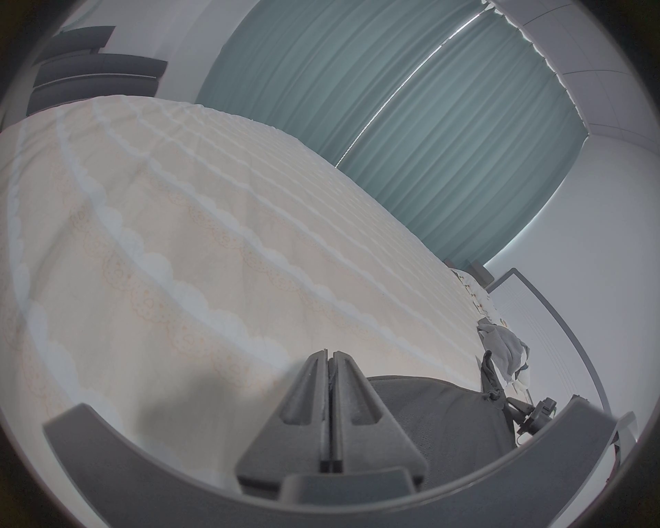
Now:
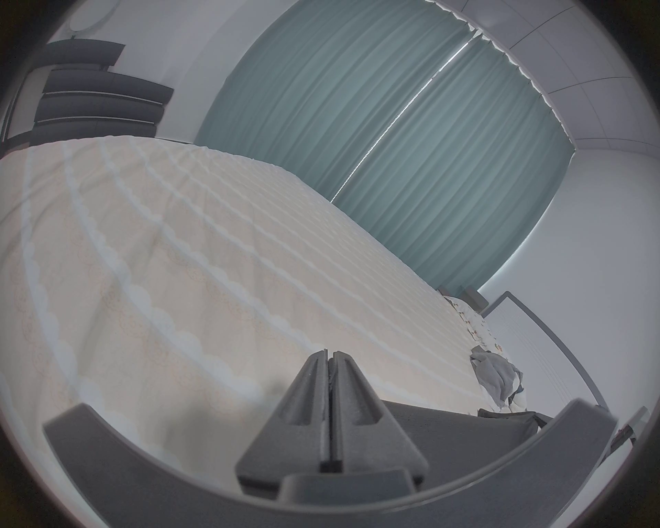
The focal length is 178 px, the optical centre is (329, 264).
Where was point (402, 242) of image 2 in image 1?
[408, 210]
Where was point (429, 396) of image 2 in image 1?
[443, 359]
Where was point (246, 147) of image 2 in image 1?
[245, 115]
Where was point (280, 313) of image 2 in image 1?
[276, 247]
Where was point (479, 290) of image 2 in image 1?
[484, 265]
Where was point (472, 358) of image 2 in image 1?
[479, 329]
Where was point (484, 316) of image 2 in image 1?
[489, 291]
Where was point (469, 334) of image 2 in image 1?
[474, 307]
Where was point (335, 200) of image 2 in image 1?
[340, 165]
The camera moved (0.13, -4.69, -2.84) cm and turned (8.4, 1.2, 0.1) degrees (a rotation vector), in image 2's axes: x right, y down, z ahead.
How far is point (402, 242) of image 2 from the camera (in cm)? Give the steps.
Same point in image 1: (408, 210)
Lens distortion: small
With the camera's turn undone = (408, 210) rotated by (-8.4, -1.2, -0.1) degrees = (401, 238)
Parallax in y = 238 - 242 = -4 px, too small to triangulate
Depth by eye ≈ 153.2 cm
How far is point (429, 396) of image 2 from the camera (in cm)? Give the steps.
Same point in image 1: (443, 359)
Lens distortion: too large to triangulate
Depth by eye ≈ 23.4 cm
